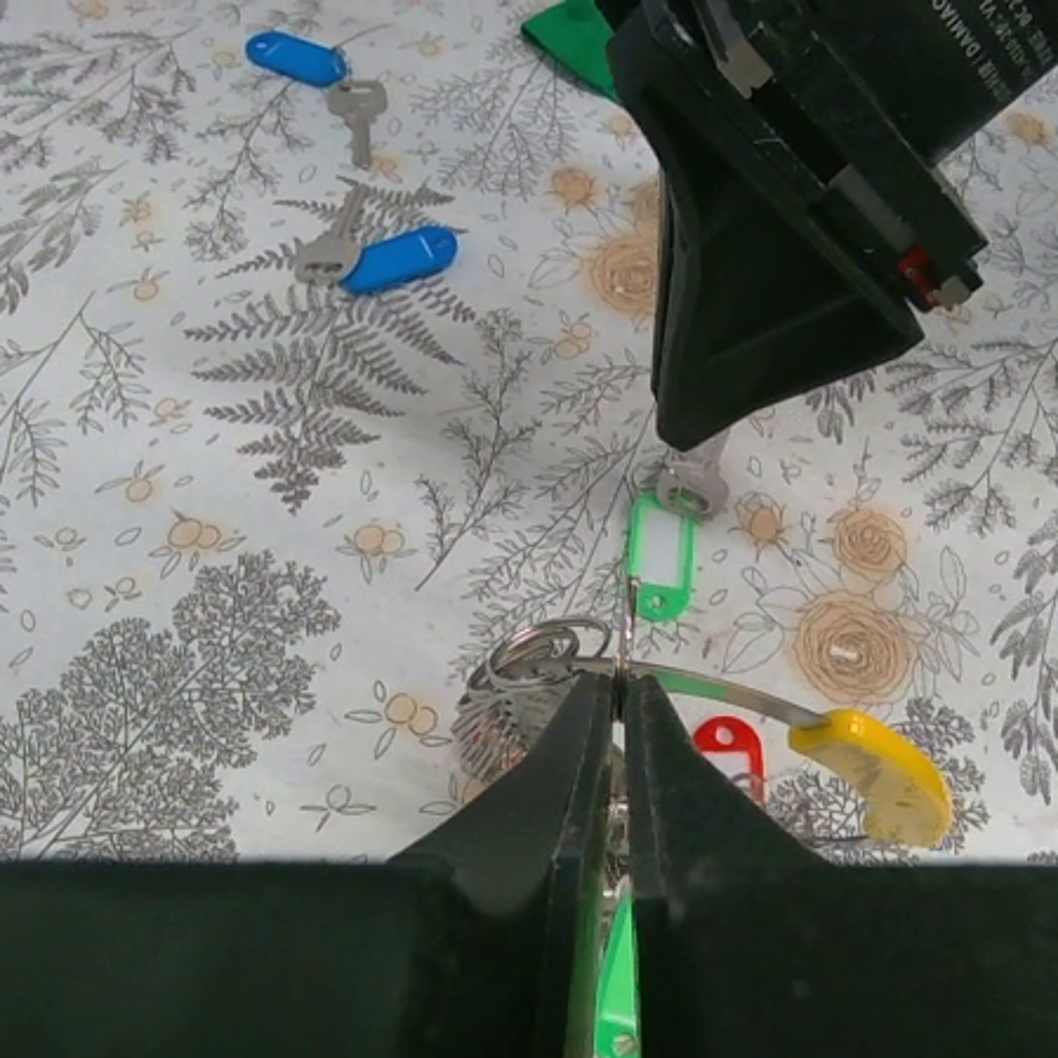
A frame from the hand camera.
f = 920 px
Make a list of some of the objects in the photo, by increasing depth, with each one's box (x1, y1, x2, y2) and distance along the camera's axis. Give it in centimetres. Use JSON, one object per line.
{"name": "key with green tag", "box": [627, 492, 697, 622], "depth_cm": 31.1}
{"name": "key with blue tag", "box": [339, 226, 457, 295], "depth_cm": 35.5}
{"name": "key with blue tag", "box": [245, 31, 349, 87], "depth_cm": 39.8}

